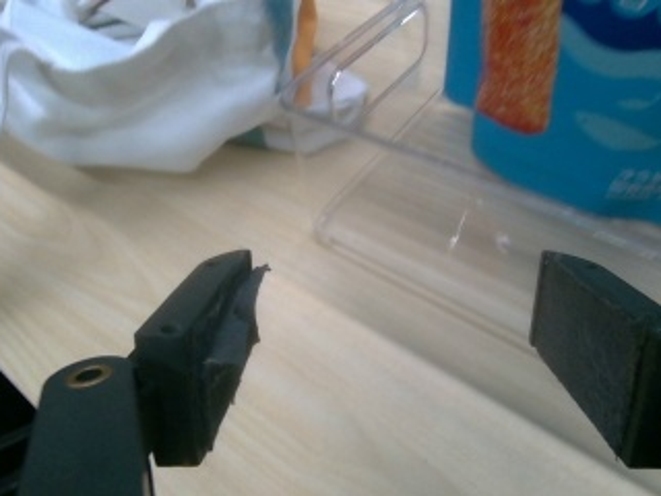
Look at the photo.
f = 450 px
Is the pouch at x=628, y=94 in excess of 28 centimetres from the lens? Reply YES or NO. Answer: NO
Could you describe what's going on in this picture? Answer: Two dark gripper fingers reach in over a pale wood-grain surface. Beyond them are a clear plastic tray or holder, some blue packaging and a crumpled whitish cloth-like item. The picture is a little blurry.
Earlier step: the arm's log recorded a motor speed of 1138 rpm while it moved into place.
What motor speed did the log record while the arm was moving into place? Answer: The log recorded a motor speed of 1138 rpm.
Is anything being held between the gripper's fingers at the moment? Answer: No, nothing is.
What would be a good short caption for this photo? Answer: Open gripper over a wood-grain tabletop
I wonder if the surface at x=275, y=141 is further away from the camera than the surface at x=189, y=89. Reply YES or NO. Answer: YES
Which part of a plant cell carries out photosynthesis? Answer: The chloroplast
